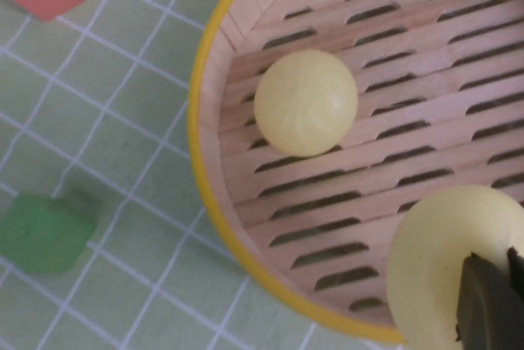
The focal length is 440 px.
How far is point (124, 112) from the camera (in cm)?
30.5
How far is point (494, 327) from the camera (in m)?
0.082
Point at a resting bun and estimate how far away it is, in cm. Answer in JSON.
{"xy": [306, 101], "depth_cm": 22.4}
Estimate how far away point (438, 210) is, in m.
0.119
